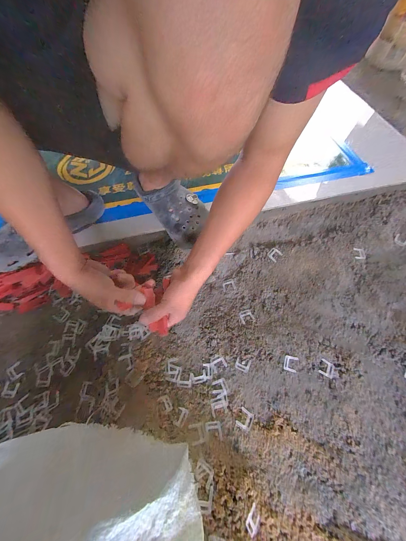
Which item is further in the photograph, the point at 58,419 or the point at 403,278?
the point at 403,278

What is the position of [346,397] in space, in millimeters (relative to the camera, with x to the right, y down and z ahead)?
(298, 263, 410)

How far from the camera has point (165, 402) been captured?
0.40 m

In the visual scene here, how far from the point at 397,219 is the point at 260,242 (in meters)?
0.42

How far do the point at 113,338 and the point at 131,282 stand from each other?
0.17m

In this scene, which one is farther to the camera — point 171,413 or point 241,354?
point 241,354

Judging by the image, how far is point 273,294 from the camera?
50.6 cm

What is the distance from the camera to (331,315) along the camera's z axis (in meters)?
0.48

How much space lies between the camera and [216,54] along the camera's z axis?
0.10 meters

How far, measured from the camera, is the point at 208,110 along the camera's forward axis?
12.7cm

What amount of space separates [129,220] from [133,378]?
376 millimetres

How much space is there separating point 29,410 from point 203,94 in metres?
0.60

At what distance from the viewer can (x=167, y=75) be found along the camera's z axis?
0.12m

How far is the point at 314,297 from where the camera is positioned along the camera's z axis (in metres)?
0.50

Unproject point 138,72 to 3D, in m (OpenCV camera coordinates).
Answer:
(-0.043, -0.132, 0.132)

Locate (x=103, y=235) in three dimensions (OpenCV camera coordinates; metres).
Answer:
(-0.249, -0.086, 0.494)

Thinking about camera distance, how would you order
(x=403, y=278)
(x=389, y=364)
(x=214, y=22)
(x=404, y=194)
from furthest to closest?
(x=404, y=194) > (x=403, y=278) > (x=389, y=364) > (x=214, y=22)

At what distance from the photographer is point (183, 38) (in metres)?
0.10

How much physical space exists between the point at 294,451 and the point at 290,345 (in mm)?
188

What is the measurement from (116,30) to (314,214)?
1.926 feet

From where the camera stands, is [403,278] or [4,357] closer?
[4,357]

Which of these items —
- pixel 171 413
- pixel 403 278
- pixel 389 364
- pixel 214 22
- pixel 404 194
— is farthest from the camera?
pixel 404 194

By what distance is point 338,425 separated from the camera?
0.39 m
